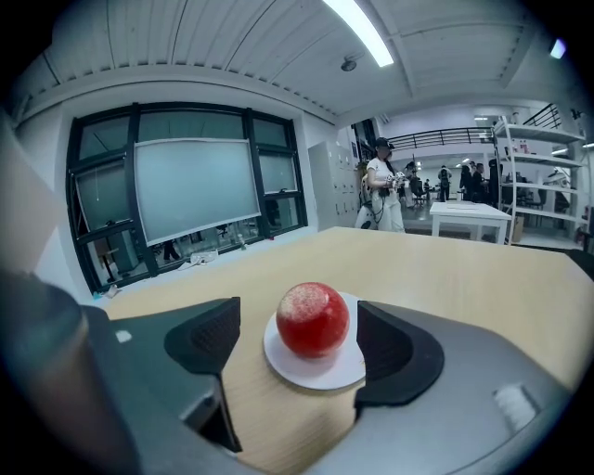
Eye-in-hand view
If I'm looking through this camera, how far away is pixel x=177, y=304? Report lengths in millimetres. about 237 mm
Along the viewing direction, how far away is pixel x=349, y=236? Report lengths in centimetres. about 55.1 cm
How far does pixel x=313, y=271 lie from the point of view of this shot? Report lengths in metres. about 0.325 m
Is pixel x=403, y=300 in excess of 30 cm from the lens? no
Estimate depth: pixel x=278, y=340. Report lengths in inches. about 5.8 in
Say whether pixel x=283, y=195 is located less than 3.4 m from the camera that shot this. yes
